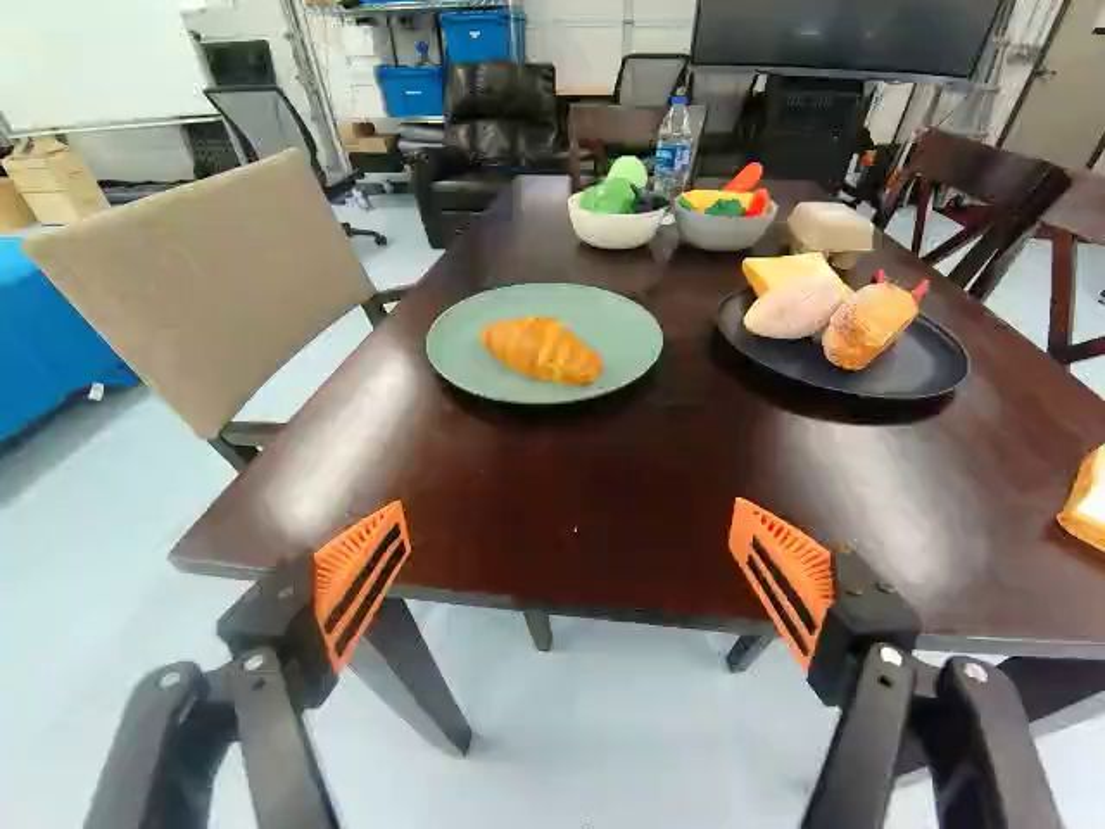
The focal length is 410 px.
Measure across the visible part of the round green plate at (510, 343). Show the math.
True span ≈ 25.4 cm
Opposite edges: (427, 343), (662, 343)
Apparent span = 662 - 427 = 235 px
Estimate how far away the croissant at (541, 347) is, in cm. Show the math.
True span ≈ 6.0 cm
Opposite edges: (537, 377), (546, 319)
Apparent span = sqrt((546 - 537)^2 + (377 - 319)^2) = 59 px
Distance from the camera = focal length * true span / apparent span = 410 * 6.0 / 59 = 41.7 cm
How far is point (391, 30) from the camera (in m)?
2.849
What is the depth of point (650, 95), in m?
2.729
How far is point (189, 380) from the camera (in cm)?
51.3
